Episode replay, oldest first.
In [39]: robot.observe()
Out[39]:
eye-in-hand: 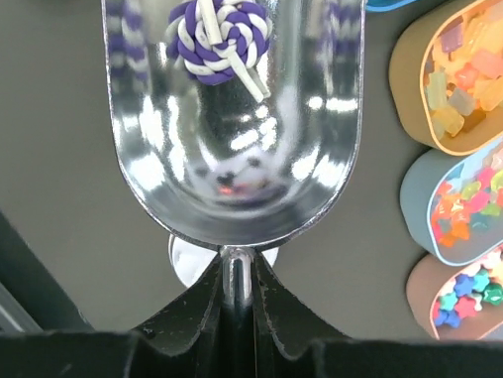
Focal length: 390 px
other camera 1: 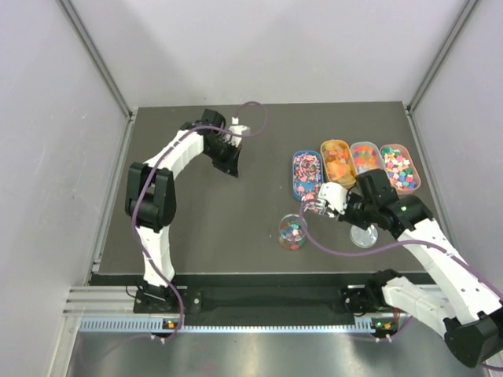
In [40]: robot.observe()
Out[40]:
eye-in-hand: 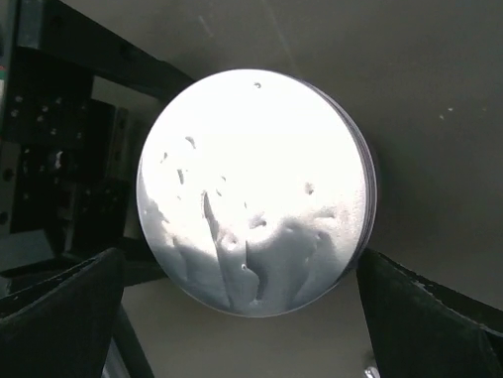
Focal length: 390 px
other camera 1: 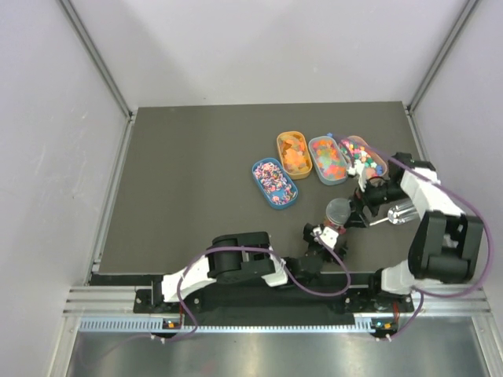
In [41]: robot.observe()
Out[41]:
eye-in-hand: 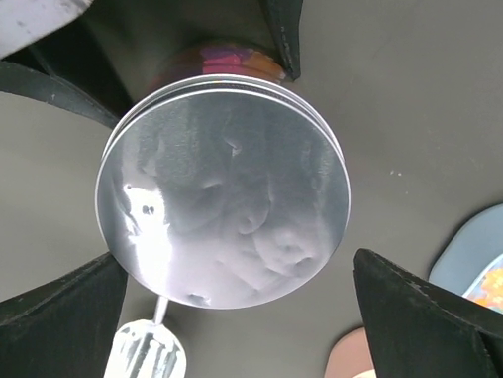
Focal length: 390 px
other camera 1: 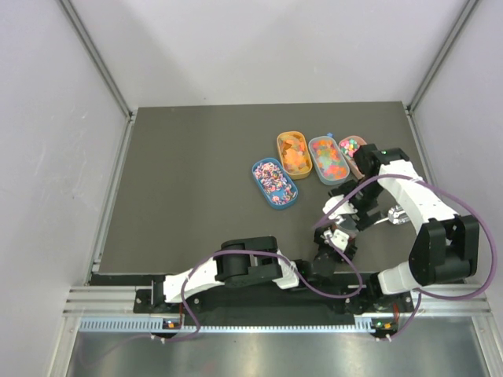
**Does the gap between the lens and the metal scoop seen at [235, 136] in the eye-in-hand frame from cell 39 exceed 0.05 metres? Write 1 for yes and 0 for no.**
1

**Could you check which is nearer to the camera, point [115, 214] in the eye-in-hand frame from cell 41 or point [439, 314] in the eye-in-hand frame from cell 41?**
Point [439, 314] in the eye-in-hand frame from cell 41.

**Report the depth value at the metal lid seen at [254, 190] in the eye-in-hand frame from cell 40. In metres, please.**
Approx. 0.130 metres.

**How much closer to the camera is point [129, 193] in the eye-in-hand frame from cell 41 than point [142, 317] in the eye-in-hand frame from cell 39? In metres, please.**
0.185 metres.

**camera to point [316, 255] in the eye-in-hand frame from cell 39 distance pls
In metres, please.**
Approx. 0.335 metres.

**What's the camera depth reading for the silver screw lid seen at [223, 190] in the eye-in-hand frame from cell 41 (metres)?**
Approx. 0.119 metres.

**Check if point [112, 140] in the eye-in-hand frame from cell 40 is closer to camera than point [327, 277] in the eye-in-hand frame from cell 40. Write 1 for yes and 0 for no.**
0

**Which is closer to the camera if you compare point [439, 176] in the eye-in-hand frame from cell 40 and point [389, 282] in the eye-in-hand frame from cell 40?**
Point [389, 282] in the eye-in-hand frame from cell 40.

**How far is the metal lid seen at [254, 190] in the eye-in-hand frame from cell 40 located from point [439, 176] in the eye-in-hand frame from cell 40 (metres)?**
Approx. 0.119 metres.

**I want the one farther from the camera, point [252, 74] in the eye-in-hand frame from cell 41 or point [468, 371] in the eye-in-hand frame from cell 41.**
Point [252, 74] in the eye-in-hand frame from cell 41.

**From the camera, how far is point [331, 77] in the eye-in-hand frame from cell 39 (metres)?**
Approx. 0.100 metres.

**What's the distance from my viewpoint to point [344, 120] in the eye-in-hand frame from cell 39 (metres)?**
Approx. 0.100 metres.

